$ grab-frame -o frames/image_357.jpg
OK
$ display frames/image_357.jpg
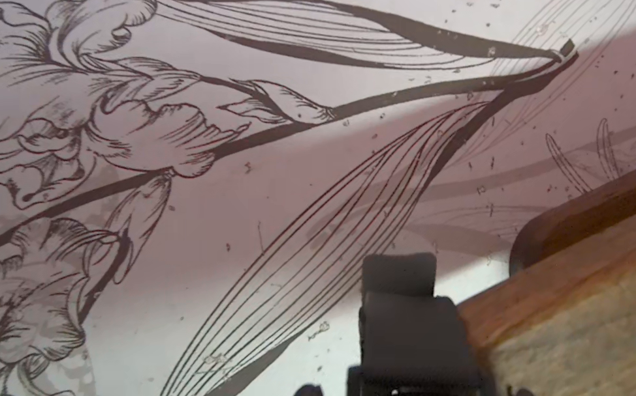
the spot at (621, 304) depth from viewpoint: 10 centimetres
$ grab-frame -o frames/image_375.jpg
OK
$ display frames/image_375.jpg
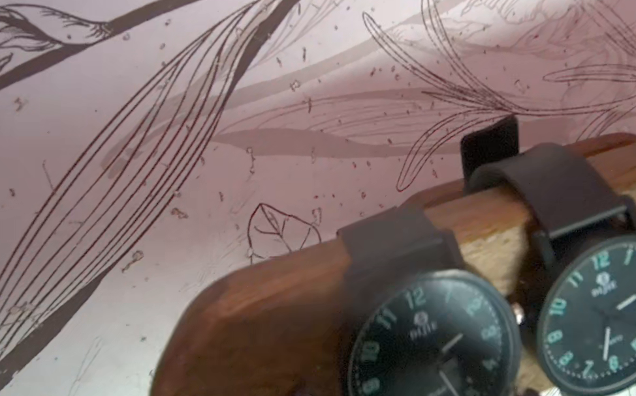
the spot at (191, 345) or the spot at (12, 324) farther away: The spot at (12, 324)
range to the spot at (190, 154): 19 centimetres
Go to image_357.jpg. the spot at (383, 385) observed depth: 8 centimetres
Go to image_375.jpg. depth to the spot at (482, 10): 18 centimetres
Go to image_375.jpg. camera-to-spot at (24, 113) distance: 19 centimetres
